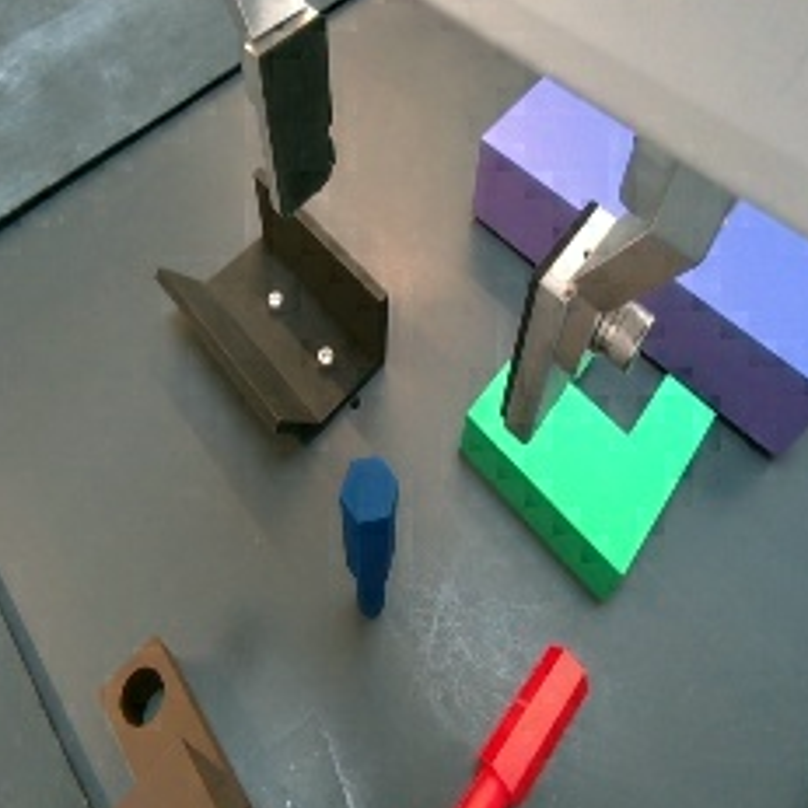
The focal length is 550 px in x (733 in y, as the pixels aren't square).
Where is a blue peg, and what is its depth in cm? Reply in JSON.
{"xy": [365, 526], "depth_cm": 20.3}
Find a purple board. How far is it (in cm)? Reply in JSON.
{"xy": [767, 302], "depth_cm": 30.5}
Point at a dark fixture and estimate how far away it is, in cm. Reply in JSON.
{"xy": [288, 327], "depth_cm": 36.0}
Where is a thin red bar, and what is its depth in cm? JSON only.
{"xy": [515, 746], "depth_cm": 24.1}
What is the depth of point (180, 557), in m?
0.30
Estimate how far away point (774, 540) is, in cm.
30.3
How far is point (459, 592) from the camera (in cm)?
29.1
